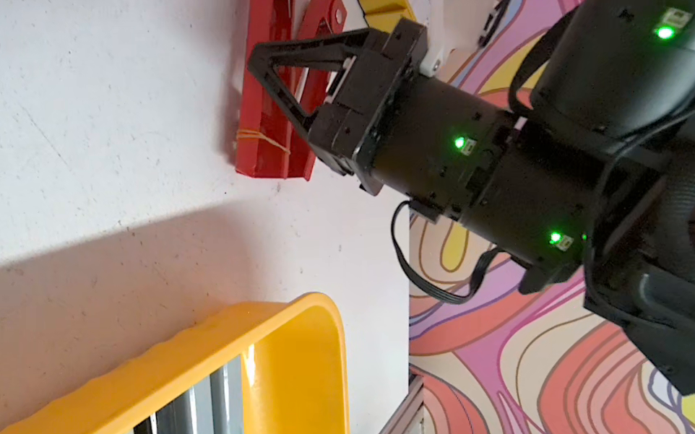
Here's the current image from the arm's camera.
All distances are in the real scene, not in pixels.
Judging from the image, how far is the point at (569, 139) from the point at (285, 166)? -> approx. 17.7 centimeters
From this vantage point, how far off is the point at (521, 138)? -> approx. 27.1 centimeters
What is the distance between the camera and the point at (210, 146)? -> approx. 30.7 centimeters
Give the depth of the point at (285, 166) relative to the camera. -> approx. 35.6 centimeters
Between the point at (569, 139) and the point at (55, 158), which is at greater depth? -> the point at (569, 139)
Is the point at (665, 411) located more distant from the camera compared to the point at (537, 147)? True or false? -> true
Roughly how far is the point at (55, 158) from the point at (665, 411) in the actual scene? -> approx. 72.7 centimeters
